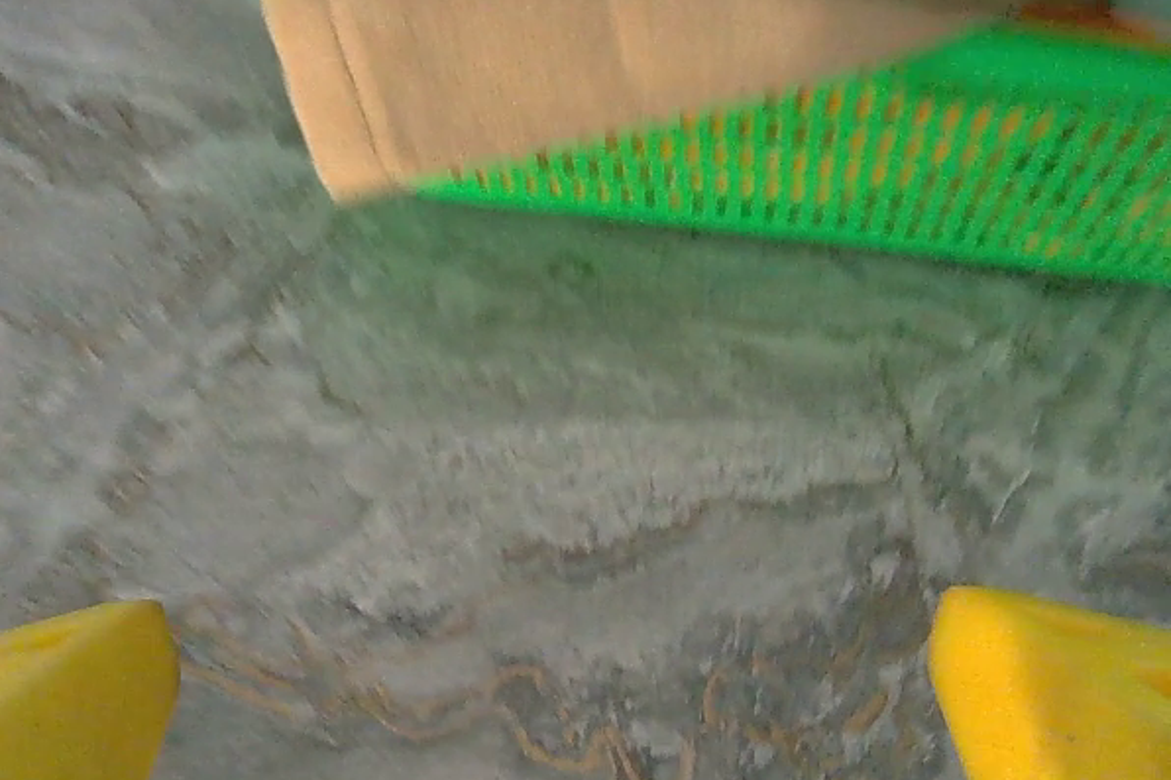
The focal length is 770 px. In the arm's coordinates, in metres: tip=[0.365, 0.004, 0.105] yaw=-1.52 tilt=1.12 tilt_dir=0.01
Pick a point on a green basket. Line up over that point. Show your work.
Green basket: at (1010, 146)
Where the gripper would land: (524, 763)
Offset right in the image ≈ 0.117 m
Offset up in the image ≈ 0.124 m
Image right, in the arm's axes = (cos(yaw), sin(yaw)) = (cos(-1.52), sin(-1.52)) = (0.051, -0.999)
Image up, in the arm's axes = (-sin(yaw), cos(yaw)) = (0.999, 0.051)
Move = offset right × image right + offset up × image up = 0.117 × (0.051, -0.999) + 0.124 × (0.999, 0.051) = (0.130, -0.111) m
Target = tip + move = (0.365, 0.004) + (0.130, -0.111) = (0.495, -0.107) m
Distance to move = √(0.130² + (-0.111)²) = 0.171 m
Lined up to begin with (within 0.02 m)? 0.171 ≥ 0.02, so no
